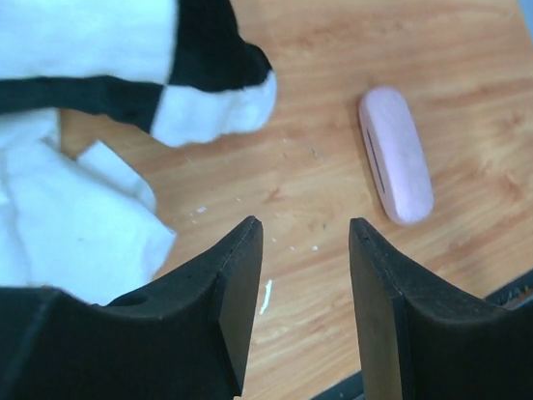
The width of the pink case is 61 millimetres.
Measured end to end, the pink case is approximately 158 millimetres.
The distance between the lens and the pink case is 464 millimetres.
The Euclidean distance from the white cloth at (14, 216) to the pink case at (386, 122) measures 355 millimetres.
